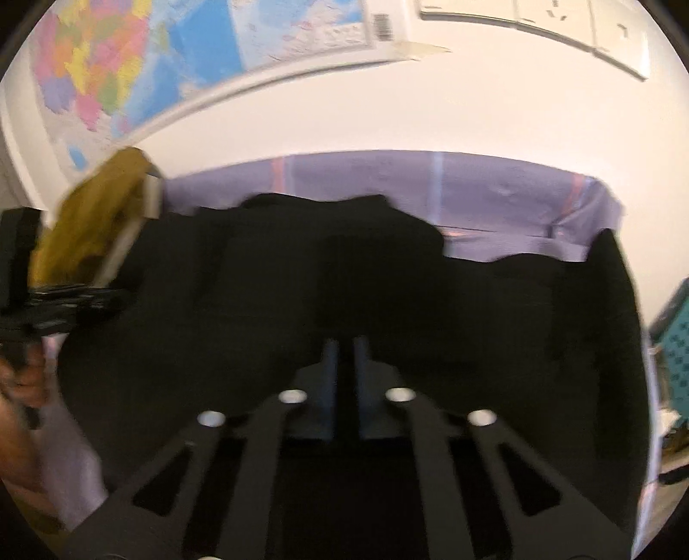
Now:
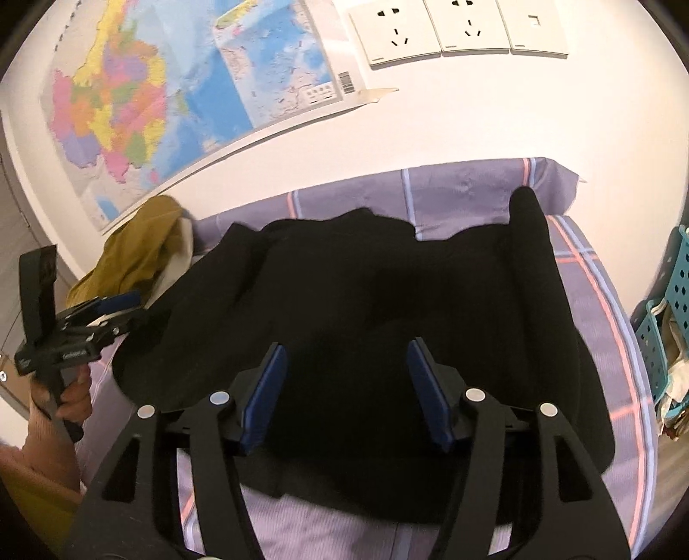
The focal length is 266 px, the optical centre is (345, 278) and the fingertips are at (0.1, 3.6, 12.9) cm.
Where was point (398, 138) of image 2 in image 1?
[438, 111]
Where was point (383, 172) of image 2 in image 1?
[408, 150]
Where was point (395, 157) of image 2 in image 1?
[427, 133]
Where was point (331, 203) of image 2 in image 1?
[334, 180]
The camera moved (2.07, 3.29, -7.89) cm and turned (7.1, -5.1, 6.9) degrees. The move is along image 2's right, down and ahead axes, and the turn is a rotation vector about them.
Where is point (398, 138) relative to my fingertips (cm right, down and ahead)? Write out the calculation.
Same point in image 1: (438, 111)
Lens distortion: too large to triangulate
Depth ~ 28.7 cm
Right of the camera ~ 6.5 cm
Down from the camera ~ -17.1 cm
Offset = (right, down, depth) - fingertips = (6.5, -17.1, 28.7) - (0.1, 3.6, 12.9) = (6.4, -20.7, 15.8) cm
Between the fingers? no
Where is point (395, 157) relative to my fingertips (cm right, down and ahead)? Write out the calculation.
Same point in image 1: (427, 133)
Lens distortion: too large to triangulate
Depth ~ 30.6 cm
Right of the camera ~ 6.2 cm
Down from the camera ~ -15.3 cm
Offset = (right, down, depth) - fingertips = (6.2, -15.3, 30.6) - (0.1, 3.6, 12.9) = (6.1, -18.9, 17.7) cm
Between the fingers? no
